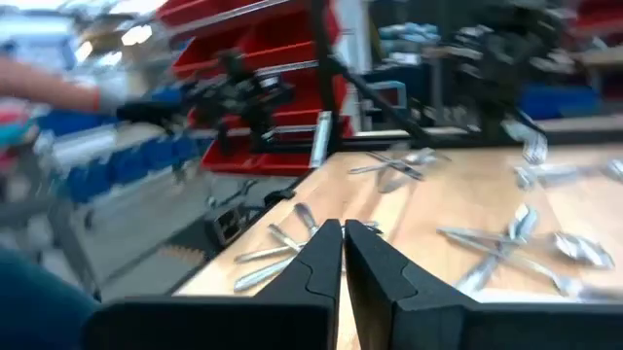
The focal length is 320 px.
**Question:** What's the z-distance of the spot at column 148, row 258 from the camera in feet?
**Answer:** Approx. 7.5 ft

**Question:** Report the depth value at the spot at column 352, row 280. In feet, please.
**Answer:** Approx. 0.3 ft

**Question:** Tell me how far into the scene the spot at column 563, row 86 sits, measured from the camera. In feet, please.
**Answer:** Approx. 8.8 ft

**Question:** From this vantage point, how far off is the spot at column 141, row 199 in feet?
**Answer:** Approx. 11.7 ft

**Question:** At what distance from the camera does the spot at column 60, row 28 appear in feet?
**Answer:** Approx. 9.4 ft

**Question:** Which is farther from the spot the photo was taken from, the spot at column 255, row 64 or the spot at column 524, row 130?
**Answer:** The spot at column 255, row 64

